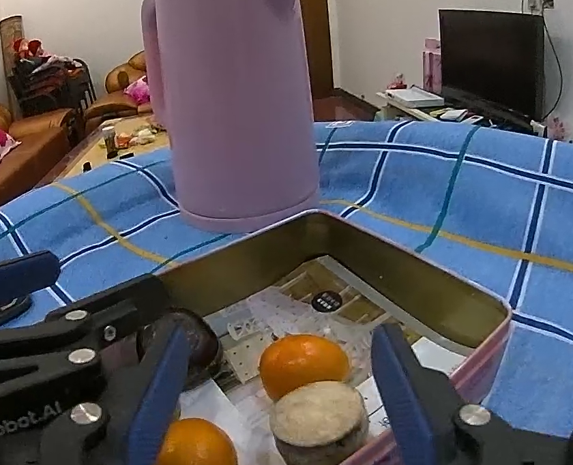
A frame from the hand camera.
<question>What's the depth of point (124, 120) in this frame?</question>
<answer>Somewhere near 226.7 cm.</answer>
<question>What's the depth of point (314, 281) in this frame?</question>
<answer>Somewhere near 27.3 cm.</answer>
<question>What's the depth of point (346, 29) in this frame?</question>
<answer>Somewhere near 373.6 cm.</answer>
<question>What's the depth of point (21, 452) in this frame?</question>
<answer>Somewhere near 6.4 cm.</answer>
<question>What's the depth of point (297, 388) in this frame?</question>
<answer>Somewhere near 16.1 cm.</answer>
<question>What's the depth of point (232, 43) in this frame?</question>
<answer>Somewhere near 28.8 cm.</answer>
